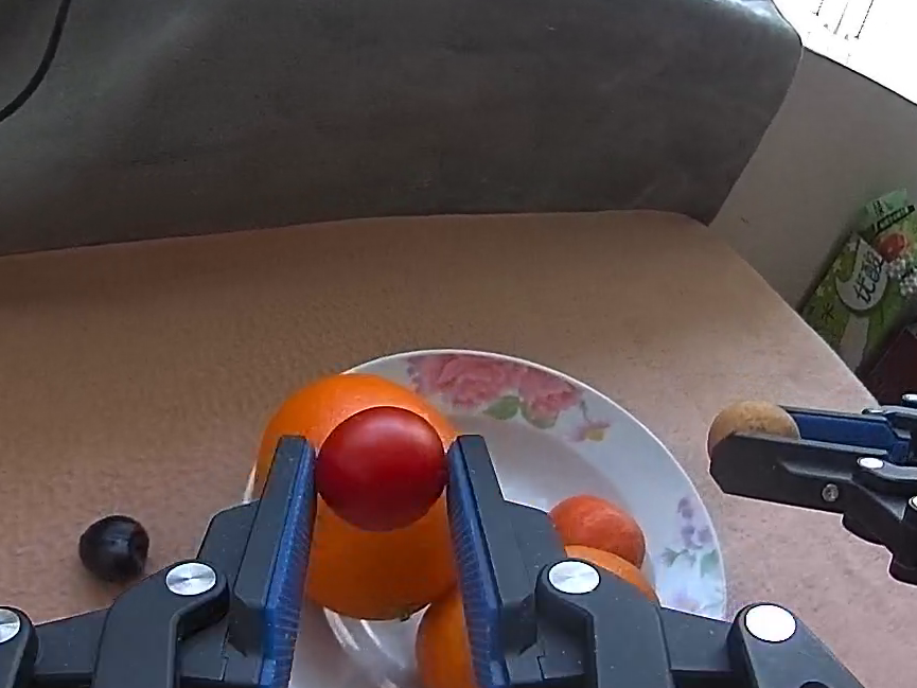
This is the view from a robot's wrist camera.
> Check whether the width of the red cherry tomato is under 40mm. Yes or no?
Yes
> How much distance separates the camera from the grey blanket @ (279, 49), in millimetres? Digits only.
262
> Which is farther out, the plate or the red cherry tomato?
plate
